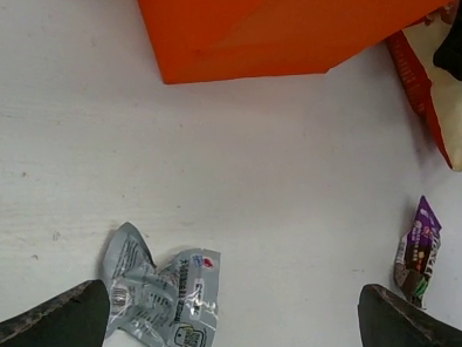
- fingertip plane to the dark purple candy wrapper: 9.5 in.
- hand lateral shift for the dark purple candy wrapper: 7.7 in to the right.
